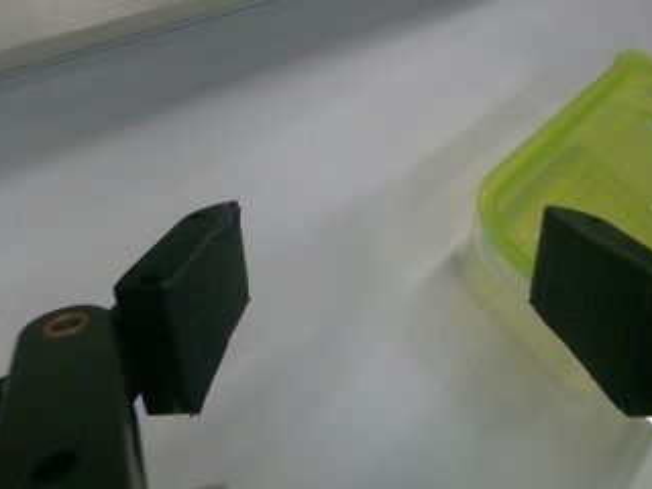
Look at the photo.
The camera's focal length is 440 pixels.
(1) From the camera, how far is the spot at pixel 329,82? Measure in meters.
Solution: 0.221
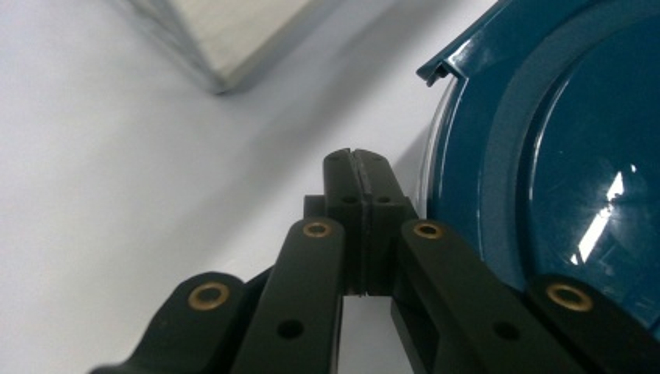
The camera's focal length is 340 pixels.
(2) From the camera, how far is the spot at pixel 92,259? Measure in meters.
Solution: 0.127
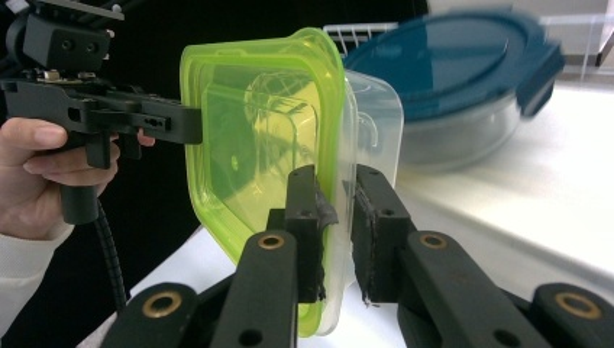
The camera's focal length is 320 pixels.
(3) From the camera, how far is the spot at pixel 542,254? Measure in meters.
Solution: 0.182
